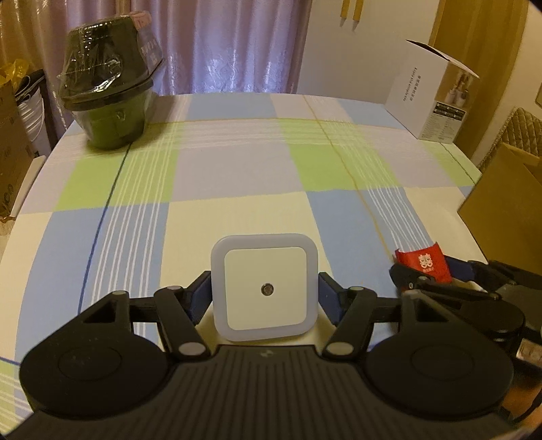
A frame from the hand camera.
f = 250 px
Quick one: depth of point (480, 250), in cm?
25.0
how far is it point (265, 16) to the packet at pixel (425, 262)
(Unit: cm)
125.3
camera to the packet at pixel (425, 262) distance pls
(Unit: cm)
20.1
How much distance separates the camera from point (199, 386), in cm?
4.6
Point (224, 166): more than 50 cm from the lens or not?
no
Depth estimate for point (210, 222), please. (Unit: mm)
234
